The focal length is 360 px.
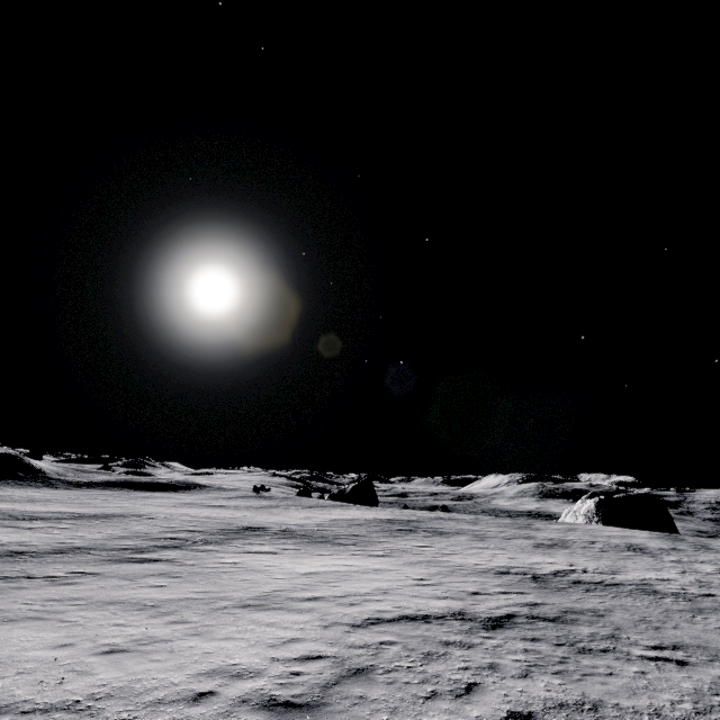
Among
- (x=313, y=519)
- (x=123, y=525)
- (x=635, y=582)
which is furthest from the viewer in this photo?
(x=313, y=519)

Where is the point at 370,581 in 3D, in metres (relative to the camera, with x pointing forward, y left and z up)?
(14.84, -0.44, -9.11)

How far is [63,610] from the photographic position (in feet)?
32.6

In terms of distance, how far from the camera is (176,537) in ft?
78.3

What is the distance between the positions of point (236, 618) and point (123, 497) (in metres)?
53.9

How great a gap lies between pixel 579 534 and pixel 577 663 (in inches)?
1457

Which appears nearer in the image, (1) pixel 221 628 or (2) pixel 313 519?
(1) pixel 221 628

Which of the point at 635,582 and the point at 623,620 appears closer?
the point at 623,620

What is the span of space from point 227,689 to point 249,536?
71.2 feet

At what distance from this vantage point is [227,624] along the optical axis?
9.31 meters

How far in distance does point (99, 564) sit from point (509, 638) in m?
16.8

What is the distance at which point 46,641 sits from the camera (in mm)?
7867

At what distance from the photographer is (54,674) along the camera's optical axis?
21.3 ft

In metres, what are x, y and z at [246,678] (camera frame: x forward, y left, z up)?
(6.62, 2.08, -5.86)

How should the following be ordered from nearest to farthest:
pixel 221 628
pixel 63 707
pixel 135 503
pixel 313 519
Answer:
pixel 63 707
pixel 221 628
pixel 313 519
pixel 135 503

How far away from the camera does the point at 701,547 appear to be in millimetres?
32625

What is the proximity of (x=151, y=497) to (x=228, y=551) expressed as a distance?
44110 mm

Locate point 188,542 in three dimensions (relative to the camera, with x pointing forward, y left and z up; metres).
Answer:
(22.22, 10.59, -11.28)

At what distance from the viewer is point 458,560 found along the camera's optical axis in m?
20.9

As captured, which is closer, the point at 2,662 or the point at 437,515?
the point at 2,662

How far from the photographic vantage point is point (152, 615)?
32.1 ft

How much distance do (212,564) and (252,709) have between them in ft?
42.6

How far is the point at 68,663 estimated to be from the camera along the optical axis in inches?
273
